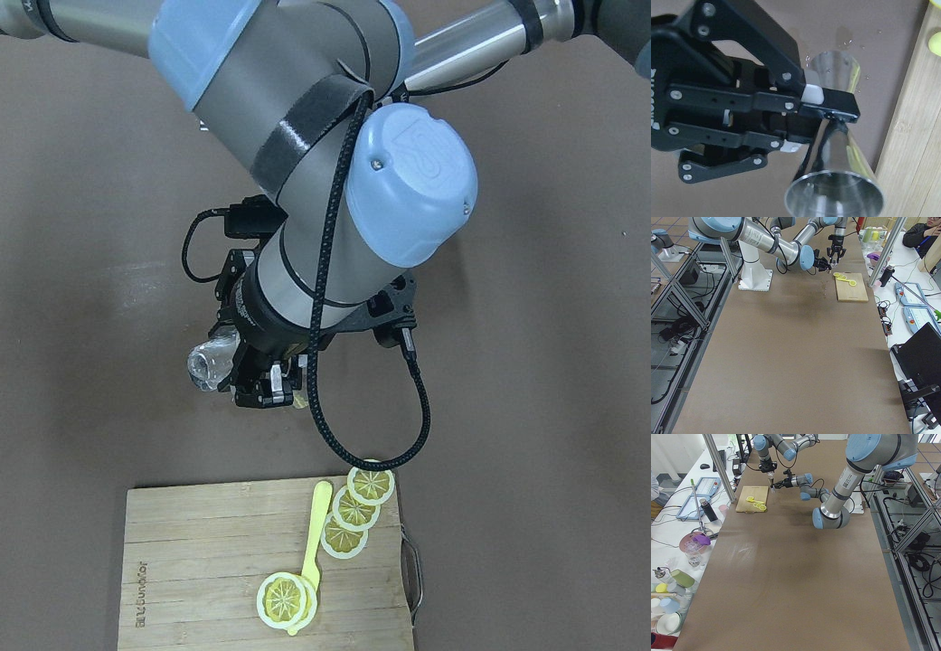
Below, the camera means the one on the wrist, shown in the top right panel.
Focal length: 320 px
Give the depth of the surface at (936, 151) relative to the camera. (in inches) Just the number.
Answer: 14.1
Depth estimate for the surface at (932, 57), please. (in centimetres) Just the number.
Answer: 32.4
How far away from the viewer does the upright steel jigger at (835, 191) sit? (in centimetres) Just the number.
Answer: 17.4
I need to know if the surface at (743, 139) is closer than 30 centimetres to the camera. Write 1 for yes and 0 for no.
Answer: 1
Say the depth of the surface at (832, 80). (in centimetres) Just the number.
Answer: 21.3
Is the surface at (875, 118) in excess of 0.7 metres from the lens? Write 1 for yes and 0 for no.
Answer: 0
